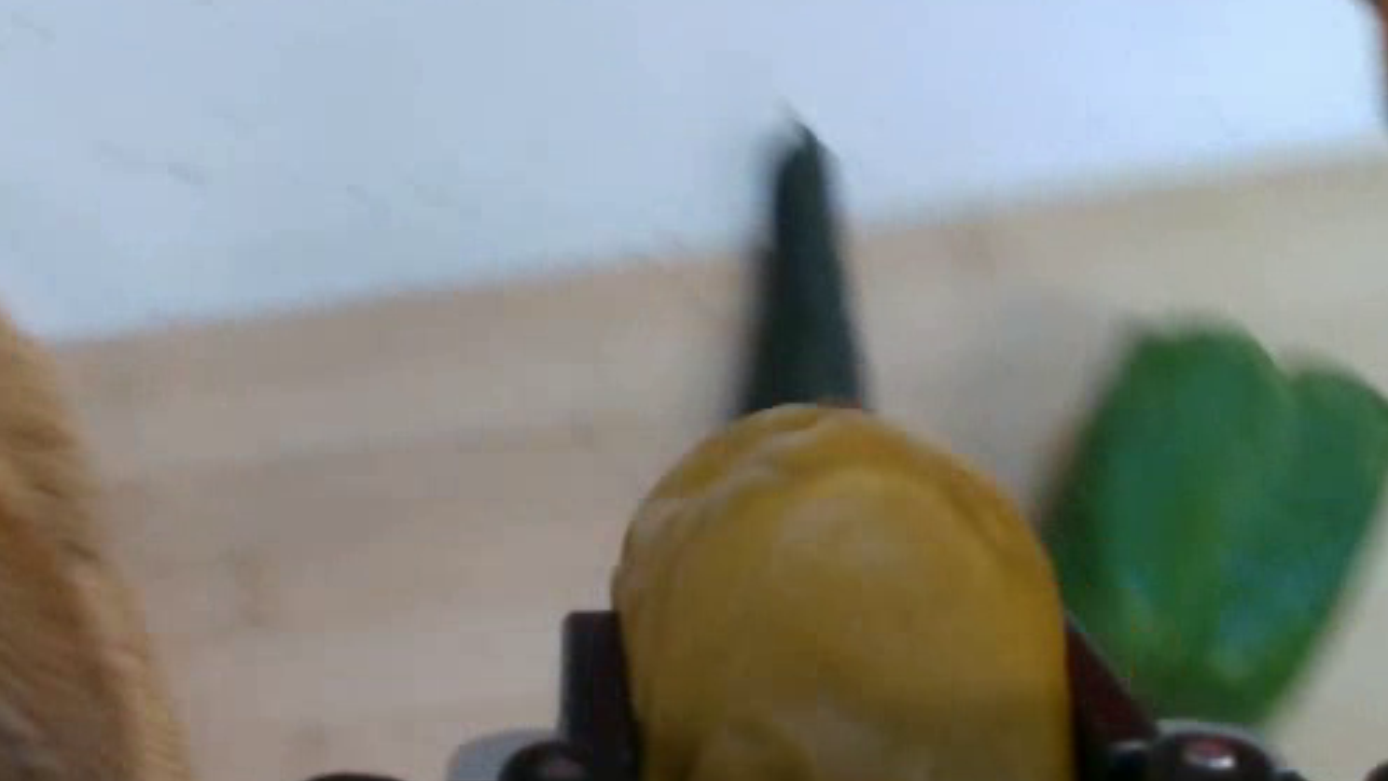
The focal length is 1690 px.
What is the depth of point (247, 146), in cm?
51.8
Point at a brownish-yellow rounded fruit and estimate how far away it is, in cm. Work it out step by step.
Location: (835, 603)
Opposite edges: (635, 708), (1064, 669)
Apparent size = √((1064 - 635)² + (708 - 669)²) = 431 px
Real size ≈ 3.9 cm
Distance from the camera = focal length · real size / apparent size = 1690 · 3.9 / 431 = 15.3 cm
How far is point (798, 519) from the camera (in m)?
0.157
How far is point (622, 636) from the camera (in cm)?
17.1
